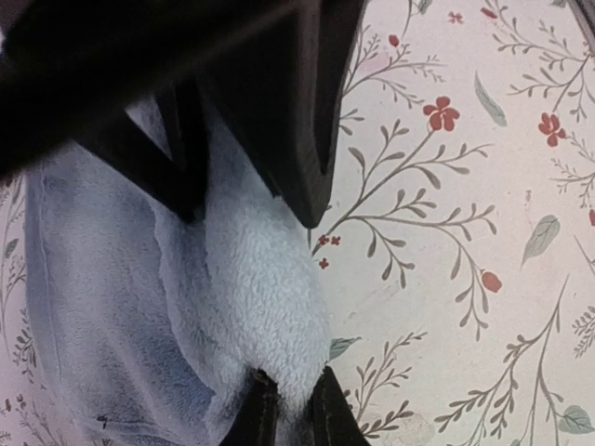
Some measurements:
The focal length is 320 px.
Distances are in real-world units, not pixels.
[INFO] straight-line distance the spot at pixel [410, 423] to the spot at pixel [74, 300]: 17.3 centimetres
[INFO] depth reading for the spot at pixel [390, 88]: 13.7 centimetres
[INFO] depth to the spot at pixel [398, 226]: 12.5 centimetres
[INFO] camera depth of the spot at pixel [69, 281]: 13.8 centimetres
